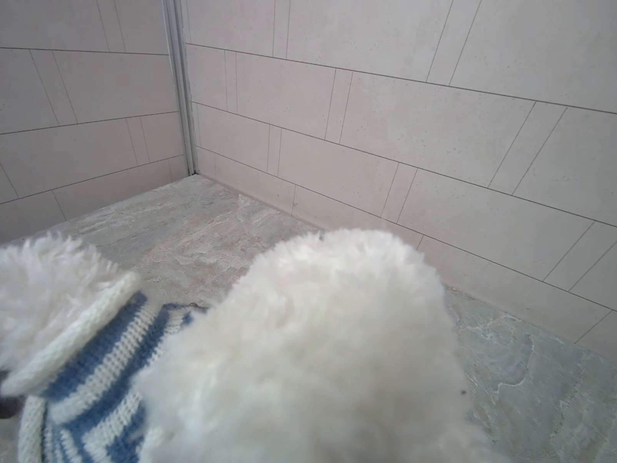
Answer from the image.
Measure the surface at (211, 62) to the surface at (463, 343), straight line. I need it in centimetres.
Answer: Approximately 83.0cm.
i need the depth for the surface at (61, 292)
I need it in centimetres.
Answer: Close to 8.0cm.
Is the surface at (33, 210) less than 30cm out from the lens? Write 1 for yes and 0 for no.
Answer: 0
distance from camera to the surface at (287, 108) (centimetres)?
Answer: 63.9cm from the camera.
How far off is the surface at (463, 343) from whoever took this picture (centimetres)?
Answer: Estimated at 45.9cm.
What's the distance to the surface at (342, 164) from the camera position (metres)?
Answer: Depth: 0.624m.
